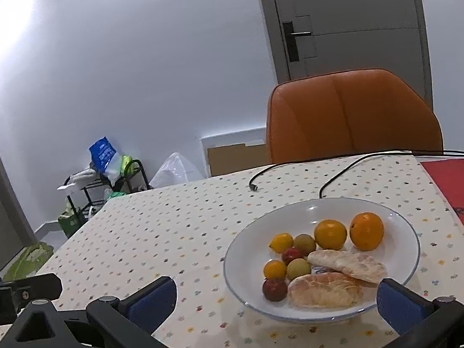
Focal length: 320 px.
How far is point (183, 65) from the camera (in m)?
1.660
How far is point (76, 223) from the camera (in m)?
2.007
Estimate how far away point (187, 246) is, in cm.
44.6
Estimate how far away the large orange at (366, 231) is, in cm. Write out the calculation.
Real span ≈ 3.9 cm
Edges: (349, 231), (384, 231)
Span in the image = 384 - 349 = 35 px
Depth = focal length × real span / span in the image = 320 × 3.9 / 35 = 35.7 cm
